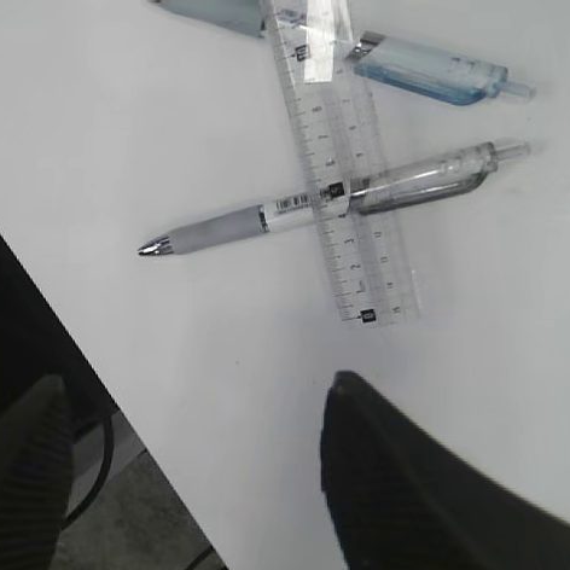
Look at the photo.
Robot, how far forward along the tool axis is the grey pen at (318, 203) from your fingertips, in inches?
4.5 in or so.
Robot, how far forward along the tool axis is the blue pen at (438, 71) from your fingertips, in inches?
4.5 in or so.
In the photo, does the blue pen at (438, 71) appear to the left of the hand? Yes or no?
No
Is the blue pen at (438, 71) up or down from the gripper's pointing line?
It's up in the gripper's frame.
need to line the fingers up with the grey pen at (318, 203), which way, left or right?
Looks like right.
